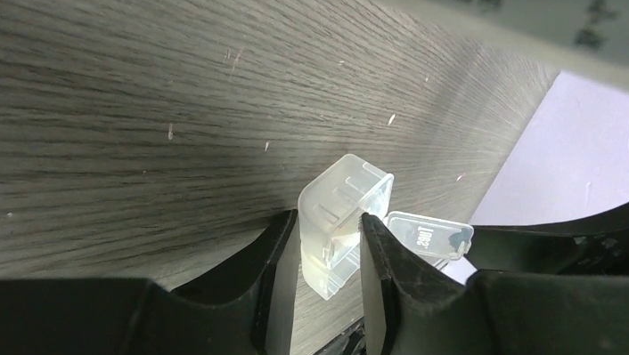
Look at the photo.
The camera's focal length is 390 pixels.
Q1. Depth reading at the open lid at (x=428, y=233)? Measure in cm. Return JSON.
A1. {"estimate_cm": 18.2}

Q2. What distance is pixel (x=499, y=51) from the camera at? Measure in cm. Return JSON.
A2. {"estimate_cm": 26.3}

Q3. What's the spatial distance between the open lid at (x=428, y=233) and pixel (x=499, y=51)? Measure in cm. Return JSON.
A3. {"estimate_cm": 16.0}

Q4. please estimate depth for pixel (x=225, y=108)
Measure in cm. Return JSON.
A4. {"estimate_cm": 9.9}

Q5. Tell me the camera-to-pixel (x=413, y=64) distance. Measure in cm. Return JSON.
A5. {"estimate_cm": 16.9}

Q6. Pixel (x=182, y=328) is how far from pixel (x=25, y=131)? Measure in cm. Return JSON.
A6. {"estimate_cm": 4.8}

